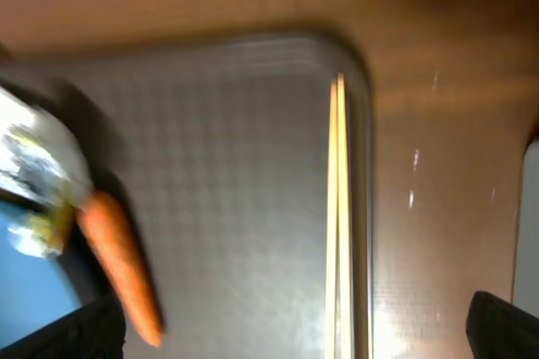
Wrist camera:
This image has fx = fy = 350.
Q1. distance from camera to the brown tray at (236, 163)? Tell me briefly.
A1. The distance between the lens and the brown tray at (236, 163) is 0.261 metres.

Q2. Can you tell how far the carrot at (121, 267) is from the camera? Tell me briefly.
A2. In this image, the depth of the carrot at (121, 267) is roughly 0.269 metres.

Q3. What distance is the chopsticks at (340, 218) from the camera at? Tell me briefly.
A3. In camera coordinates, the chopsticks at (340, 218) has a depth of 0.255 metres.

